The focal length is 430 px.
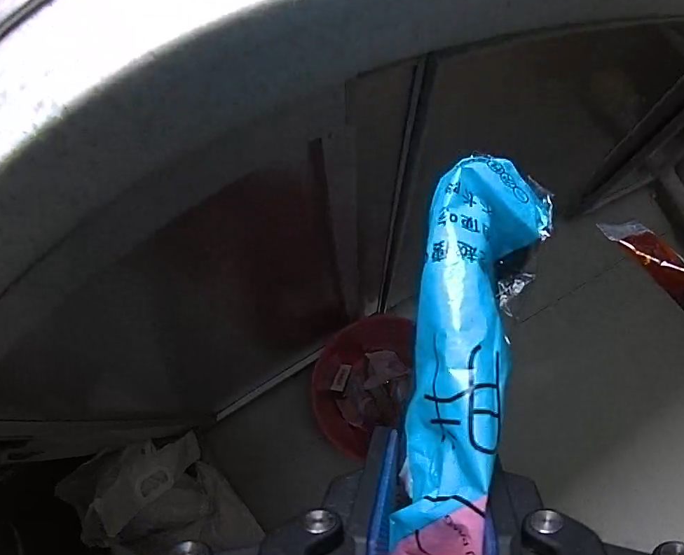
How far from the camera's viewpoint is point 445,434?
0.247 ft

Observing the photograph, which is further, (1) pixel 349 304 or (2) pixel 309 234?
(1) pixel 349 304

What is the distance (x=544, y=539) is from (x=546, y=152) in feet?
1.47

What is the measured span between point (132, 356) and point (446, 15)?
0.32 meters

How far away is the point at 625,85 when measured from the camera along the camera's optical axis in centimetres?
31.7

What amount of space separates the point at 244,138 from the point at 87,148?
7.5cm

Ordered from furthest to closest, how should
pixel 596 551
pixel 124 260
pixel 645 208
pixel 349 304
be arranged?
1. pixel 645 208
2. pixel 349 304
3. pixel 124 260
4. pixel 596 551

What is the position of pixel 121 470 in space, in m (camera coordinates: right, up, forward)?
(-0.326, -0.254, 0.501)

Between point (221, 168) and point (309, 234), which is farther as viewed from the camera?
point (309, 234)

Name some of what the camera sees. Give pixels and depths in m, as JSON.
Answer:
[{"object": "crumpled pale bag", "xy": [142, 488], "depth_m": 0.520}, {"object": "blue-and-pink plastic wrapper", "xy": [464, 340], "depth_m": 0.079}, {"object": "red bin", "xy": [352, 389], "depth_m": 0.753}]

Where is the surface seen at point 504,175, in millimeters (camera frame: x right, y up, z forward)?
(41, 28, 104)

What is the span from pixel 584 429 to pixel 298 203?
2.703 feet

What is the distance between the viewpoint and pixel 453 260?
8.7 cm

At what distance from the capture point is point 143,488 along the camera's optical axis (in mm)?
520

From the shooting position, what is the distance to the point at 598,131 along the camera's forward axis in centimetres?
42.4

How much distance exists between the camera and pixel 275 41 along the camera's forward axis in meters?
0.11

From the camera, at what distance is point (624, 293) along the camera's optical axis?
2.778ft

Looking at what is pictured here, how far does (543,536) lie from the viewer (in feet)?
0.19
